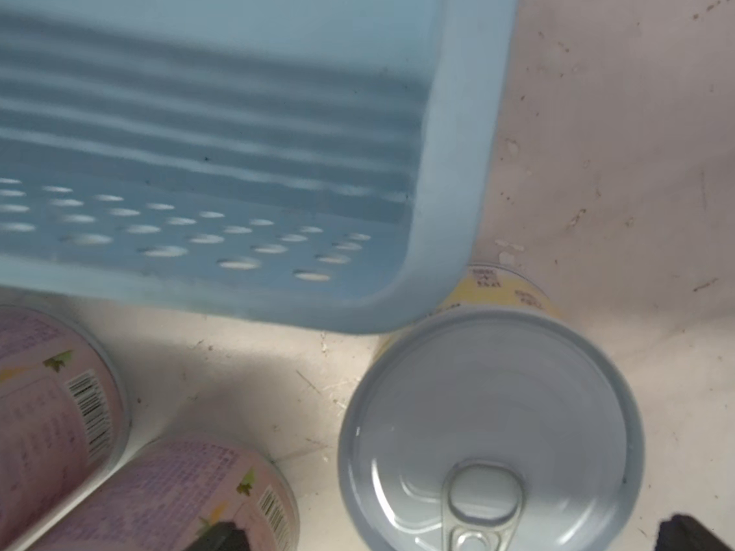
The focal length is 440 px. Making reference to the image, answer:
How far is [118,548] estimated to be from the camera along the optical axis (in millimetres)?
129

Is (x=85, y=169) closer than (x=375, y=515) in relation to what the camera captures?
No

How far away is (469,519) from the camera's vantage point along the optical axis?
10.7 centimetres

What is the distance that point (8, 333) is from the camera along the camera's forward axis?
0.164 m

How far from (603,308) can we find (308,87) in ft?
0.418

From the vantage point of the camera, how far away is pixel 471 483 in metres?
0.106

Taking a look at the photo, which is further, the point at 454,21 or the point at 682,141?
the point at 682,141

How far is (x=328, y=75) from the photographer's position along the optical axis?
15.2 cm

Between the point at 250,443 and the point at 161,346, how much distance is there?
4.8 cm

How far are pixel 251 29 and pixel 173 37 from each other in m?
0.026

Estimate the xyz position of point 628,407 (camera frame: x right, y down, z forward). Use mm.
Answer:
(62, 29, 94)

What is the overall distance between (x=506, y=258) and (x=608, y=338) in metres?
0.049

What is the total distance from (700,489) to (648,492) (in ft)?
0.071

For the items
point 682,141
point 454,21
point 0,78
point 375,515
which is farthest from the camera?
point 0,78

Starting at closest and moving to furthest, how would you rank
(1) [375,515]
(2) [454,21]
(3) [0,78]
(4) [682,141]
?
(2) [454,21]
(1) [375,515]
(4) [682,141]
(3) [0,78]

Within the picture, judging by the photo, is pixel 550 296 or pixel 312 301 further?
pixel 550 296

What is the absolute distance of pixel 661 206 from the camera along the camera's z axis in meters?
0.142

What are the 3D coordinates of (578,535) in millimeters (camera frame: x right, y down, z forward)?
(54, 62, 102)

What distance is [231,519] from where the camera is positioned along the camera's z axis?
15.2 centimetres

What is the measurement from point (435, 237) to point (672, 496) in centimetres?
16.8

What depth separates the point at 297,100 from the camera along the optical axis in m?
0.155

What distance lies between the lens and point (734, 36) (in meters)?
0.130

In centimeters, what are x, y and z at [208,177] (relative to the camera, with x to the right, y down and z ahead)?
(-5.2, -3.1, 16.4)
